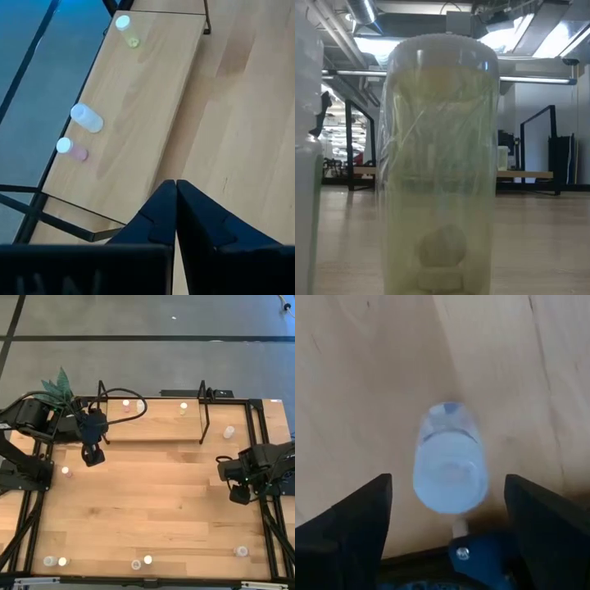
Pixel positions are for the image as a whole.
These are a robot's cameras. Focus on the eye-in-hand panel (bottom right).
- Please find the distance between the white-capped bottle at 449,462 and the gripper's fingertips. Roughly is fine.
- 0.01 m
